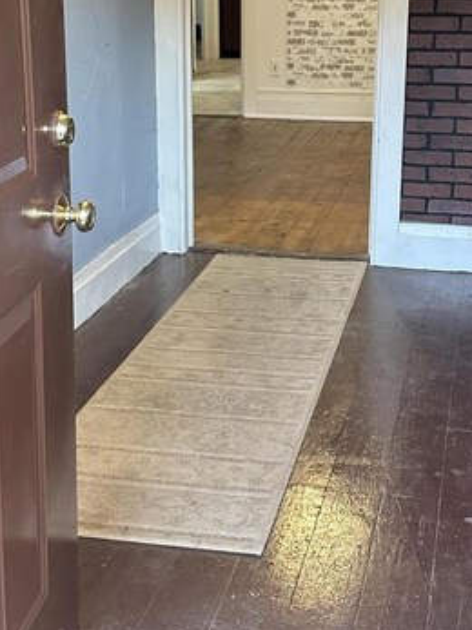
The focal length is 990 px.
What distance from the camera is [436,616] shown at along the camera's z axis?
2.14 m

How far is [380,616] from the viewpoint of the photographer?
214 cm

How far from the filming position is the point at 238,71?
33.2 ft

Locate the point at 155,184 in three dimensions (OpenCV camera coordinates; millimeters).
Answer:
(-360, -590, 4389)

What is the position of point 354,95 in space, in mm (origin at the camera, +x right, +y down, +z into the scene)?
(959, -1776, 7780)

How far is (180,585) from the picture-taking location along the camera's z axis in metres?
2.26

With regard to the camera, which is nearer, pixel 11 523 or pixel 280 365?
pixel 11 523

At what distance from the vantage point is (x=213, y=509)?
8.29 feet

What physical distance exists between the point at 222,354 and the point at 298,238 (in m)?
1.44

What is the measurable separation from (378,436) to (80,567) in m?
0.97

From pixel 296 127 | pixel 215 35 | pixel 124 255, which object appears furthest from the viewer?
pixel 215 35

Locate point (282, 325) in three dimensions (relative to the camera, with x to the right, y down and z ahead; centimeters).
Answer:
(17, 3, 370)

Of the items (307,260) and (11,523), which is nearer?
(11,523)

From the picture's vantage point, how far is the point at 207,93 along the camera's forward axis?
8.93m

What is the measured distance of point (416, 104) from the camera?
13.3ft

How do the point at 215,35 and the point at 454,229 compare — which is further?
the point at 215,35

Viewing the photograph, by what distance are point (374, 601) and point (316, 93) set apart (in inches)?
244

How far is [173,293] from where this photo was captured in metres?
4.03

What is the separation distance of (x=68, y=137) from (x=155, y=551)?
1.12 m

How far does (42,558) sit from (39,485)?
14 centimetres

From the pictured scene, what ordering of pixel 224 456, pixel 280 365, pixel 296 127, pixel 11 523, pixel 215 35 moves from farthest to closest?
pixel 215 35, pixel 296 127, pixel 280 365, pixel 224 456, pixel 11 523

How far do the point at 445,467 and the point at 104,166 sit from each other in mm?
1798

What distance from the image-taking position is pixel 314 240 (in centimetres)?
471
